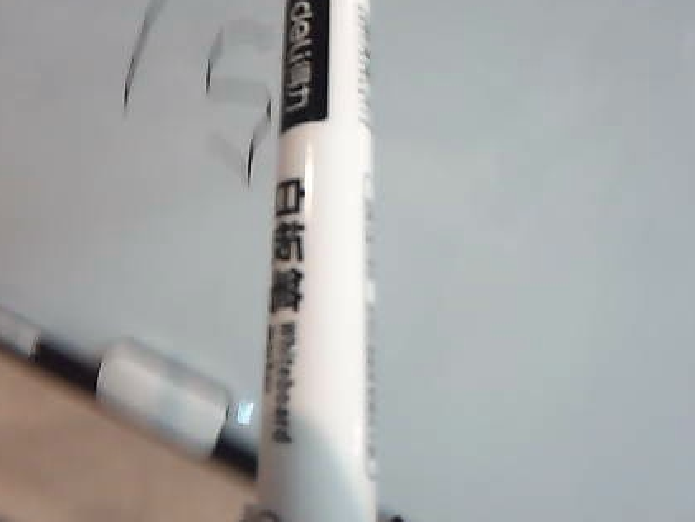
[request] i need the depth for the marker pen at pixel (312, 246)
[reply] About 3.9 inches
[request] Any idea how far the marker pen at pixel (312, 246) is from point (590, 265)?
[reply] About 19.2 inches
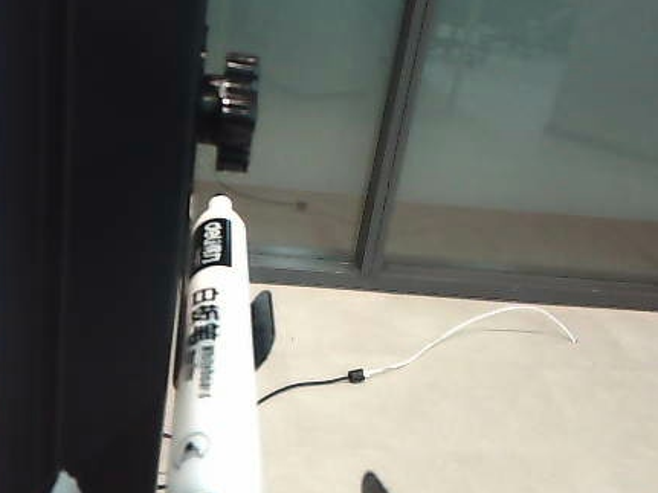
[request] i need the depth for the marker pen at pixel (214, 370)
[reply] About 4.8 inches
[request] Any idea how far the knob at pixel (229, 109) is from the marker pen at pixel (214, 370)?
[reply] About 1.8 inches
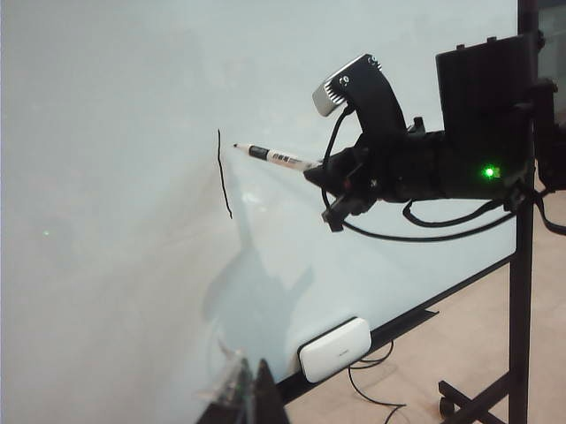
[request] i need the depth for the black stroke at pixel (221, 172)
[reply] About 20.4 inches
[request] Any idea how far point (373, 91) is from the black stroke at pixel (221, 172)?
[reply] About 9.7 inches
